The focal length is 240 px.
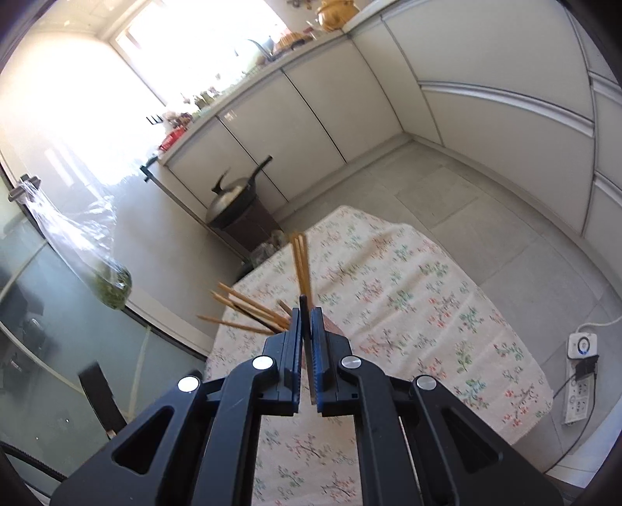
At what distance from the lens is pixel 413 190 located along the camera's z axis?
0.960 m

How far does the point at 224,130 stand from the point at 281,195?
1.641ft

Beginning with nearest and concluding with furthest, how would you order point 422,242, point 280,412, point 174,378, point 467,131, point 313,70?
point 280,412, point 422,242, point 174,378, point 467,131, point 313,70

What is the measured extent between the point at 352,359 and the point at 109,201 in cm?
58.1

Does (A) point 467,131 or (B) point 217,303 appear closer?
(A) point 467,131

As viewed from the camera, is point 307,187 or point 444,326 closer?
point 444,326

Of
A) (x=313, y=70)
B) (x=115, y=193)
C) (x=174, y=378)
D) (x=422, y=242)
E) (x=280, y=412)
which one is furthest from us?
(x=313, y=70)

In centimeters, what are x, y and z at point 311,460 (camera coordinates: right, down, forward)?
(0.7, 32.0, 27.8)

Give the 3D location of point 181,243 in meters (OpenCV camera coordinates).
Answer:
(-0.564, -0.065, 0.976)

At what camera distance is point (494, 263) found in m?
0.545

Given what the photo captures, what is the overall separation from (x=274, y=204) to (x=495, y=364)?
1318 mm

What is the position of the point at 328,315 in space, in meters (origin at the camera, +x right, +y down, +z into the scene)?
(0.042, 0.115, 0.468)

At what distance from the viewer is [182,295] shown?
0.826 meters

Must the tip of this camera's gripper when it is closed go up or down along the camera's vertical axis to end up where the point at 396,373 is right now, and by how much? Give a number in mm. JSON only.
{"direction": "down", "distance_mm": 137}

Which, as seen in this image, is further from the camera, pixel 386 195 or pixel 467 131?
pixel 386 195

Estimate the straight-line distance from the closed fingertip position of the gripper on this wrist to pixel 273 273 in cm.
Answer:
53.2

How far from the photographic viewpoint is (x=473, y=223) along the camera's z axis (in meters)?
0.672

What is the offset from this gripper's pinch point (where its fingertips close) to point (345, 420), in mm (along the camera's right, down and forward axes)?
(57, 214, 174)

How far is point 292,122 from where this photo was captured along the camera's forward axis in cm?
109.5

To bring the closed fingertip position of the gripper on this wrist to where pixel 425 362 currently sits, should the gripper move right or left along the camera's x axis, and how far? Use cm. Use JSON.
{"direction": "right", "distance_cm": 17.3}

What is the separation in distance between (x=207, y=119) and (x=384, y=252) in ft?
3.607

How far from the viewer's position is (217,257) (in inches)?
46.29

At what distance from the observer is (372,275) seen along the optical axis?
0.467 m

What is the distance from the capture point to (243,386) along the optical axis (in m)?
0.066

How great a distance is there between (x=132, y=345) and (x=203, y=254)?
0.691 metres

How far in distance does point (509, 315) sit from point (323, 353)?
2.071 ft

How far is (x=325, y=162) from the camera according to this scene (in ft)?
4.158
